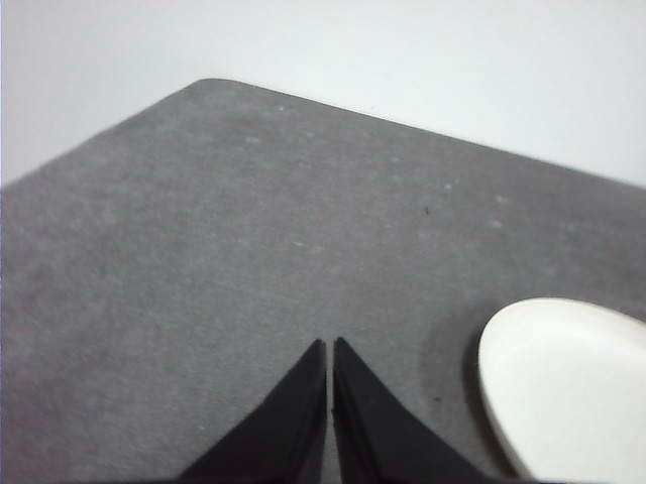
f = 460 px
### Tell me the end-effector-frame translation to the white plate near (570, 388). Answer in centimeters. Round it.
16 right, 13 down and 15 forward

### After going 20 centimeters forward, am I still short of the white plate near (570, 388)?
no

